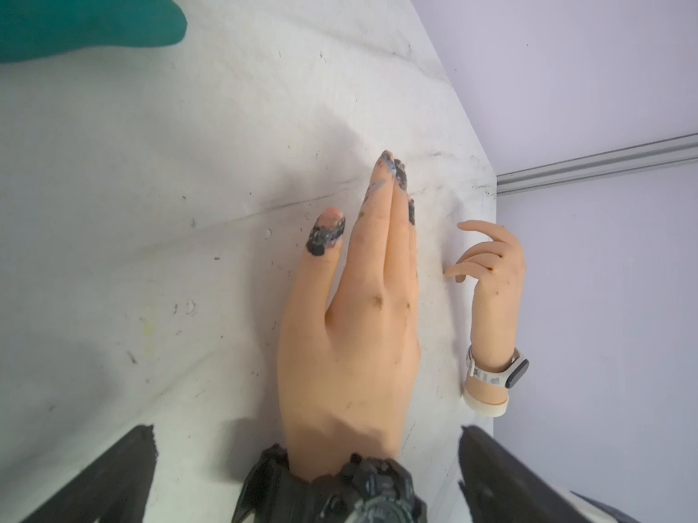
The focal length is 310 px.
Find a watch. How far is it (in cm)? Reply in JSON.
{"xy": [352, 507], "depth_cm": 11.5}
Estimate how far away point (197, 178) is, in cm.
13.3
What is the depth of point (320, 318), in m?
0.136
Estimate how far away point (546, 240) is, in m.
0.584
